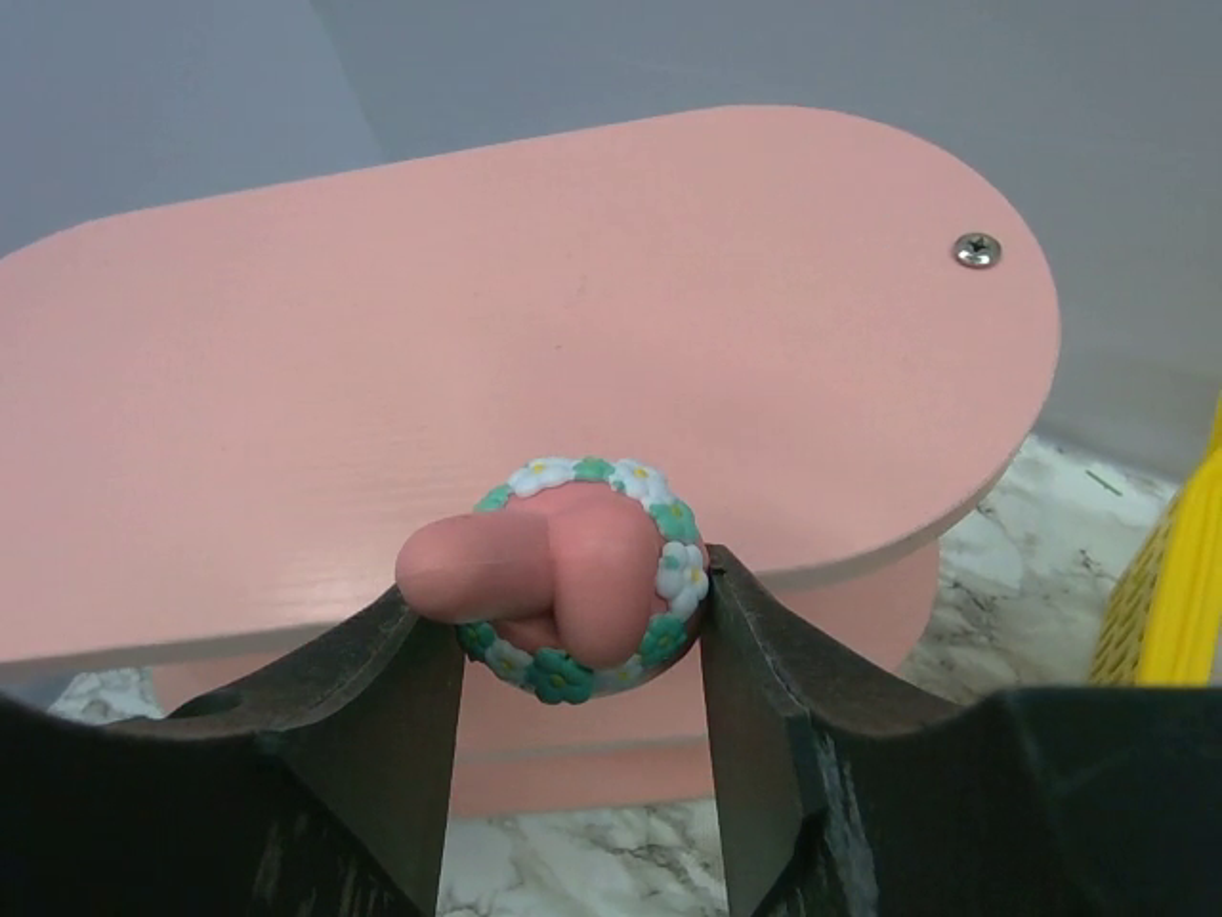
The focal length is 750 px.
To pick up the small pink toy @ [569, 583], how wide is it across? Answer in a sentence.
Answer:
I'd estimate 1.7 in.
